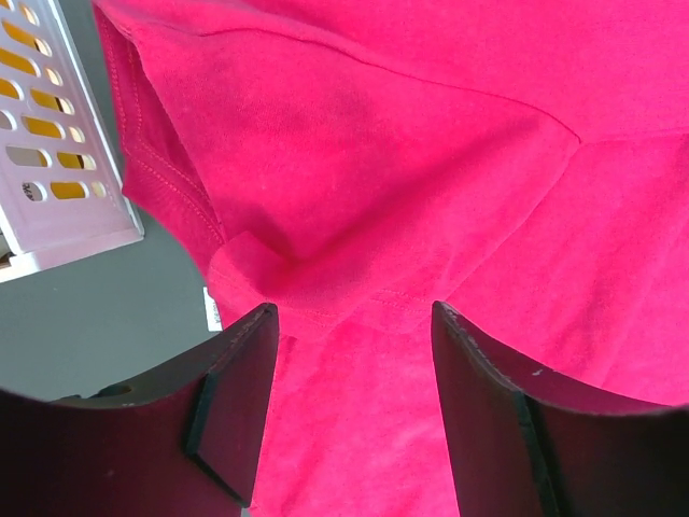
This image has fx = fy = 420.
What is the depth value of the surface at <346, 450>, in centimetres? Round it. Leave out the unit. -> 24
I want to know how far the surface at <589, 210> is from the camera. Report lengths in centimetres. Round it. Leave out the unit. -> 23
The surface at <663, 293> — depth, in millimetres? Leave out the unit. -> 244
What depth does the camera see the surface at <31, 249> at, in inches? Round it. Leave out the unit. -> 5
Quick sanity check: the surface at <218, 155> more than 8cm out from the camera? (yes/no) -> yes
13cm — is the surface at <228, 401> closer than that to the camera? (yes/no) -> yes
